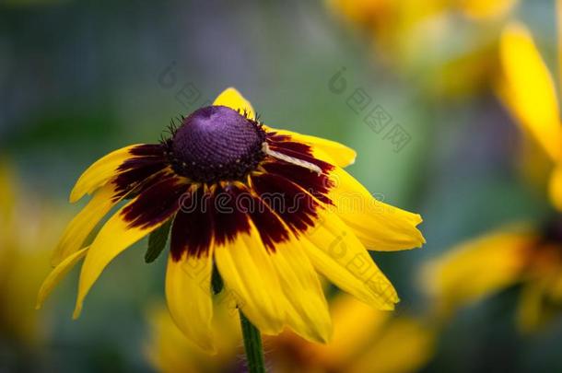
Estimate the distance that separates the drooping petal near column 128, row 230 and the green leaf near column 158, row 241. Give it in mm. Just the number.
9

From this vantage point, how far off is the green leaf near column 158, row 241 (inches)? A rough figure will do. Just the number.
10

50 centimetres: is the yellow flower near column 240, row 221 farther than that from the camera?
No.

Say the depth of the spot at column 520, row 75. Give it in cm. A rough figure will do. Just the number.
34

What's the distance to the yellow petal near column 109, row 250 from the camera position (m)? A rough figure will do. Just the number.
0.25

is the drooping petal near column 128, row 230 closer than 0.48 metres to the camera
Yes.

